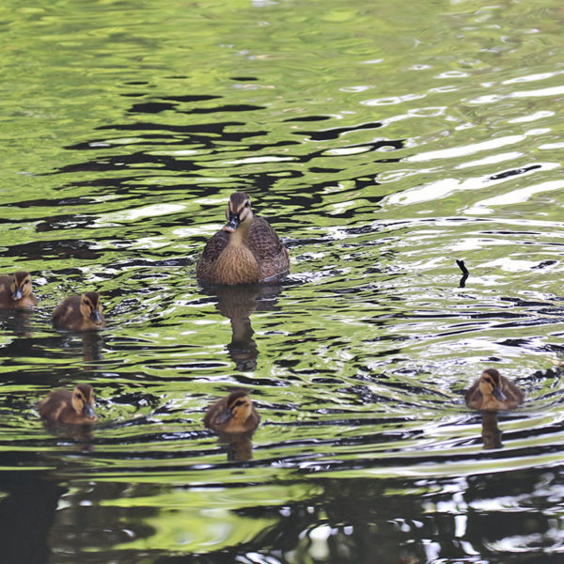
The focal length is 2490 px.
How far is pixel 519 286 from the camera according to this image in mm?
19219

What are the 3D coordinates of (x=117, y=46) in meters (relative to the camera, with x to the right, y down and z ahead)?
(-2.58, -3.70, 39.19)

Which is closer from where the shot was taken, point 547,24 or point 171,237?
point 171,237

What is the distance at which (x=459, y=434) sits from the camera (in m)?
13.8

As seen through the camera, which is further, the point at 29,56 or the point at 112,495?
the point at 29,56

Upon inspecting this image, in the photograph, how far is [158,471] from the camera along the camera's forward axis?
1306 cm

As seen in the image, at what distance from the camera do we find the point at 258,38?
39250 mm

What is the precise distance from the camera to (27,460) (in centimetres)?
1337

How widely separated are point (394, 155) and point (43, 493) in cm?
1472

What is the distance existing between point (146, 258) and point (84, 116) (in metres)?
10.0

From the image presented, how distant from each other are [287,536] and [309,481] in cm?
96

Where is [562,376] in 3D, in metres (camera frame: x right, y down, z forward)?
(1.72, 0.58, 15.33)

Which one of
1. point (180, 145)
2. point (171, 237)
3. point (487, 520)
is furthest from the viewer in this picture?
point (180, 145)

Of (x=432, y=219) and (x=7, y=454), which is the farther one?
(x=432, y=219)

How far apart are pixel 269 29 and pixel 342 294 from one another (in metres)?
21.7

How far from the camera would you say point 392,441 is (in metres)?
13.5

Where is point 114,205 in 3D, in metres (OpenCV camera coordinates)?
(-1.62, -0.74, 24.05)

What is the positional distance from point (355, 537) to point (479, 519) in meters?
0.64

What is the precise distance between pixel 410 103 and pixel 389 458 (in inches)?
726

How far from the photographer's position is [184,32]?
4078cm

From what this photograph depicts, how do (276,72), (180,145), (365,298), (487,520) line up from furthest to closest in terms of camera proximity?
(276,72) → (180,145) → (365,298) → (487,520)

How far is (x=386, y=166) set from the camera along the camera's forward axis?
2622 centimetres

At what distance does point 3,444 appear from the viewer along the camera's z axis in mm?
13789
